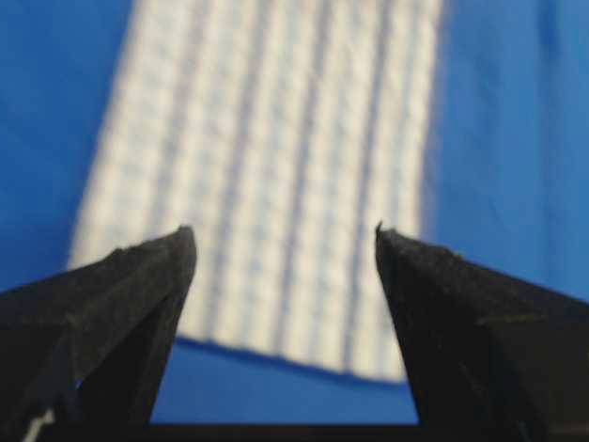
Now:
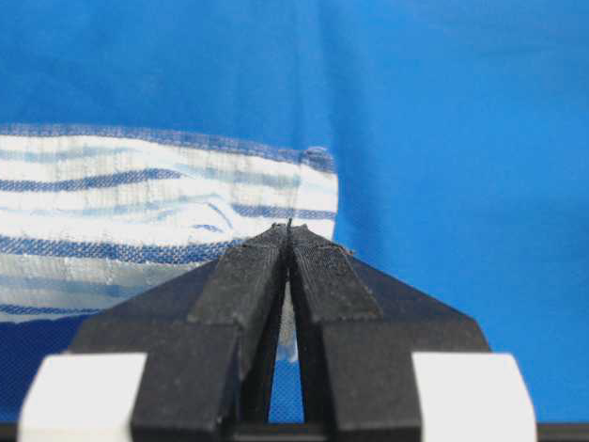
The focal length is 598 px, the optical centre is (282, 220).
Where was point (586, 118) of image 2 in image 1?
out of view
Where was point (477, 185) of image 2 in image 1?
out of view
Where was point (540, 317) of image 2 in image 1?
out of view
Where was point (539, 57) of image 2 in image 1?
out of view
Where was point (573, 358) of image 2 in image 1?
out of view
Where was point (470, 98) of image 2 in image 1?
out of view
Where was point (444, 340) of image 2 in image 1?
on the gripper
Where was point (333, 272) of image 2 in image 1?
on the gripper
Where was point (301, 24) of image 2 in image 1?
out of view
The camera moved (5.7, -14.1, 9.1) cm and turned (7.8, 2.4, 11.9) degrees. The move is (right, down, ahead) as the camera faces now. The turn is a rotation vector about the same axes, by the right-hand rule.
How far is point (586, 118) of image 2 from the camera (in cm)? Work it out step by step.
Same point in image 1: out of view, so can't triangulate
Depth by eye ≈ 28.0 cm
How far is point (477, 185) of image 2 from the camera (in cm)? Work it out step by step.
Same point in image 1: out of view, so can't triangulate
Depth by eye ≈ 25.7 cm
